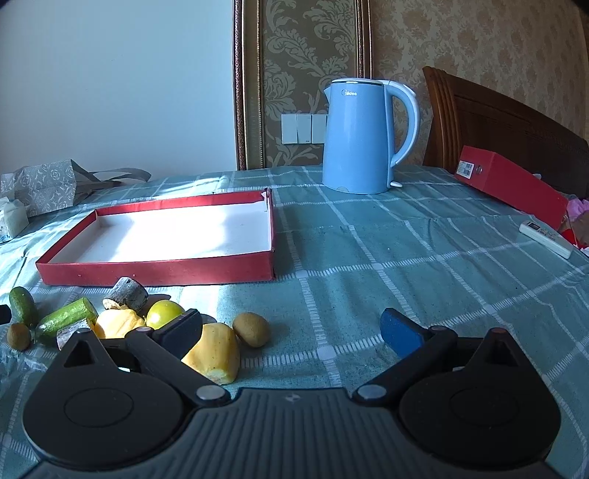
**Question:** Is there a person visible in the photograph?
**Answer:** No, there is no person visible in the photograph.

**Question:** Is the brown kiwi at pixel (251,329) in front of the checked tablecloth at pixel (368,235), as seen from the camera? Answer yes or no.
**Answer:** yes

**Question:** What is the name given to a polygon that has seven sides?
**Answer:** A heptagon.

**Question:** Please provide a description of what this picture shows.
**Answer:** A black gripper is positioned before a bed covered with a checked blue-green sheet, on which rest a blue kettle, a shallow red tray with a white interior, another red box and an assortment of items resembling fruit and vegetables.

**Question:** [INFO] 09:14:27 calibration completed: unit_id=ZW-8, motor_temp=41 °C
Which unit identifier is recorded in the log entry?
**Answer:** The recorded unit identifier is ZW-8.

**Question:** depth from camera for the blue kettle at pixel (355,136)
I need it in cm.
**Answer:** 49.7

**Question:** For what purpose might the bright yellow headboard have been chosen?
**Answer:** The headboard is not bright yellow; it is dark brown.

**Question:** If I'm looking through this camera, how far away is the spot at (385,322)? I need it in cm.
**Answer:** 12.4

**Question:** Tell me: the red box at pixel (511,184) or the shallow red tray at pixel (158,267), which is nearer the camera?
**Answer:** shallow red tray

